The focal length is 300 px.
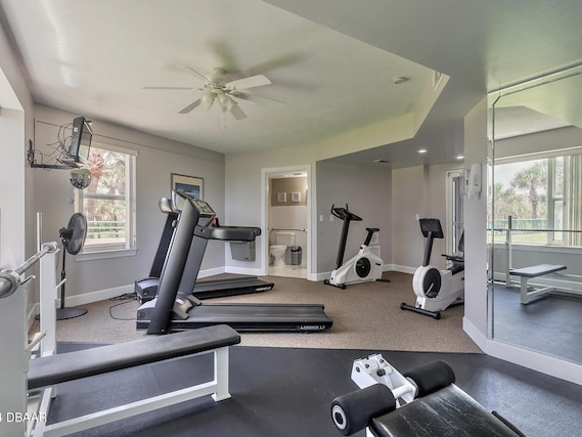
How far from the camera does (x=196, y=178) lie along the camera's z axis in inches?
219

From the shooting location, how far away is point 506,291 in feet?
9.72

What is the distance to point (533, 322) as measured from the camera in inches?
115

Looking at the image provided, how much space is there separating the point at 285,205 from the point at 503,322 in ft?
18.7

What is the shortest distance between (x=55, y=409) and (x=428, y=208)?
588 centimetres

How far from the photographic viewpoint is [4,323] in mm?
1040

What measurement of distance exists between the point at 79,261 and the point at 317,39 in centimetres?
387

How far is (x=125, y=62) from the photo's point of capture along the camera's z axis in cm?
256

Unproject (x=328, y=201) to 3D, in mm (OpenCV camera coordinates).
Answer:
(691, -317, 5500)

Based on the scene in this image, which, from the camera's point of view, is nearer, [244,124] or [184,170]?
[244,124]

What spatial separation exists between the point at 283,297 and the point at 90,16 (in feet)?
12.0

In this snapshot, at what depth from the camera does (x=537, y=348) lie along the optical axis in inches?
96.0

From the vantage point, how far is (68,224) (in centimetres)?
364

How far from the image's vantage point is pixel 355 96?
3.25 metres

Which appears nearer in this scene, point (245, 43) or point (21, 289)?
point (21, 289)

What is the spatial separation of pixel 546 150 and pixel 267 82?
2.78m

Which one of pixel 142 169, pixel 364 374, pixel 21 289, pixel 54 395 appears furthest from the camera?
pixel 142 169

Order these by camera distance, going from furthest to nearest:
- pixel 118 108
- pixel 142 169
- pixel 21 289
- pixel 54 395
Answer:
pixel 142 169 > pixel 118 108 > pixel 54 395 > pixel 21 289

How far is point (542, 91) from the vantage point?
2.42m

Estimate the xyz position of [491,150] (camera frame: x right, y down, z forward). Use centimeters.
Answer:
(179, -60, 268)

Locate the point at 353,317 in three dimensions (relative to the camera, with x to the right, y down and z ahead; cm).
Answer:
(72, 115, 349)

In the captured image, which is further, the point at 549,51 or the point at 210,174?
the point at 210,174

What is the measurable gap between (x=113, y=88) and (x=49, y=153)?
1.33 m
